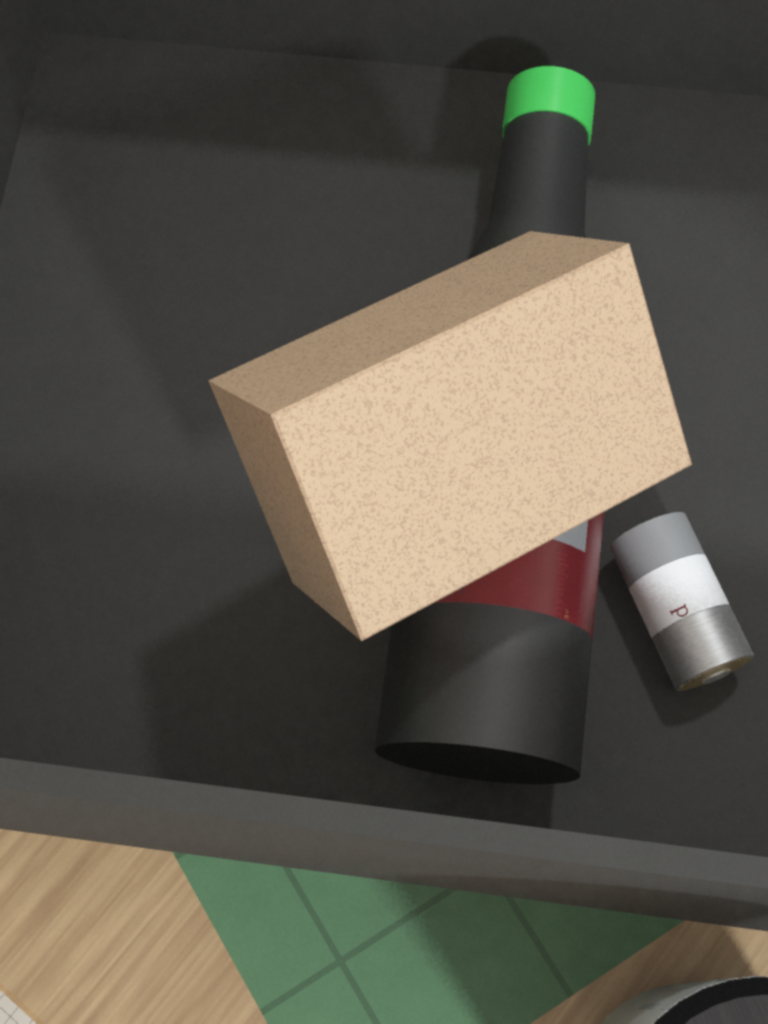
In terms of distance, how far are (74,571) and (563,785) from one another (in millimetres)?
173

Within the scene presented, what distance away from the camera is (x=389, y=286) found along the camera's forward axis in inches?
19.65

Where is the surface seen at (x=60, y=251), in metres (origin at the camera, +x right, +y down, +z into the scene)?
(-0.116, -0.093, 0.508)

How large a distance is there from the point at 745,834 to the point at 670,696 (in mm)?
47

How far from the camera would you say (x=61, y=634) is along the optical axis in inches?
18.18

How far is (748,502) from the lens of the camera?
46.8 cm

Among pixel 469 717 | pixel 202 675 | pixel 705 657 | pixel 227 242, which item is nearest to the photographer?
pixel 469 717

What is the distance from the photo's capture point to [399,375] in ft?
1.109

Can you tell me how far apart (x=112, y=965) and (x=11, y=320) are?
0.727 ft

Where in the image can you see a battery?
[681, 601]

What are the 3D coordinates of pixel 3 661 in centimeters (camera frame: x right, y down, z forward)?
(-12.3, 4.8, 45.9)

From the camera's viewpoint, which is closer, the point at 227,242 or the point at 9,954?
the point at 9,954

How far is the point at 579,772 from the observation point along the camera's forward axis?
40.5 cm

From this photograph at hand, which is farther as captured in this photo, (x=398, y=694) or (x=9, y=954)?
(x=9, y=954)

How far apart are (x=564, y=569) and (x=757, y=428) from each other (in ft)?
0.363

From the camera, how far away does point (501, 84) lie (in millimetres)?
525

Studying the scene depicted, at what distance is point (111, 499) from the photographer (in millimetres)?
477

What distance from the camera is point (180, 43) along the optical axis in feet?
1.757
